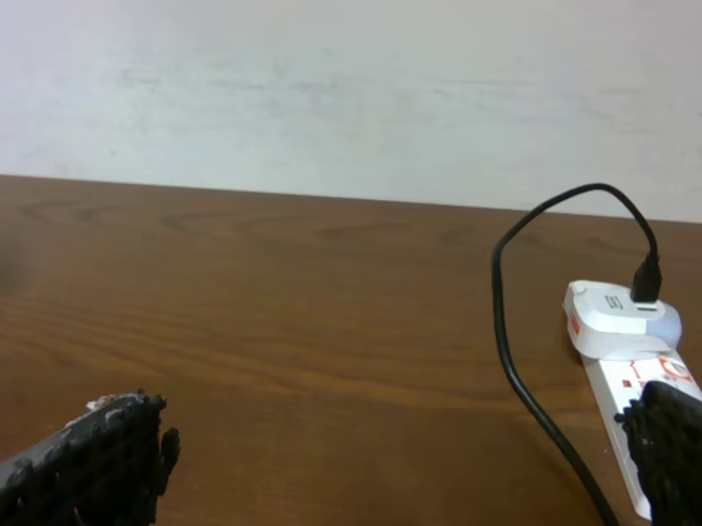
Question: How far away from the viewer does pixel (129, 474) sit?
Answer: The camera is 8.8 centimetres from pixel (129, 474).

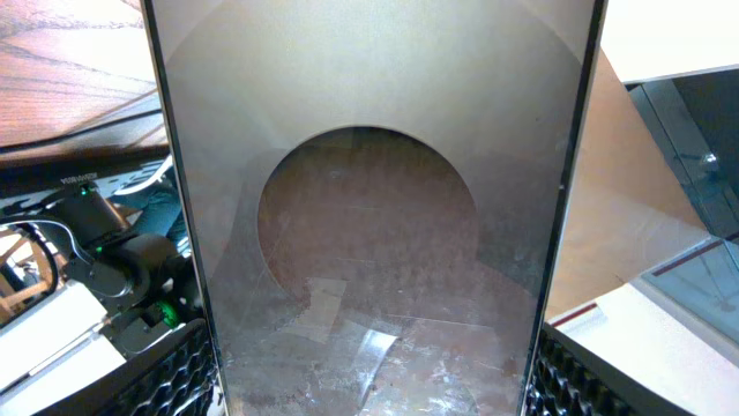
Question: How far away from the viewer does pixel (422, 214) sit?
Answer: The camera is 7.7 centimetres from pixel (422, 214).

